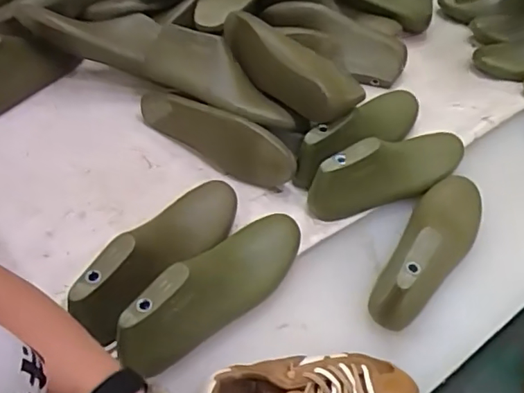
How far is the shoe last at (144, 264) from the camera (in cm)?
65.0
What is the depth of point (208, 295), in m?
0.596
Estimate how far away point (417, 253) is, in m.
0.655
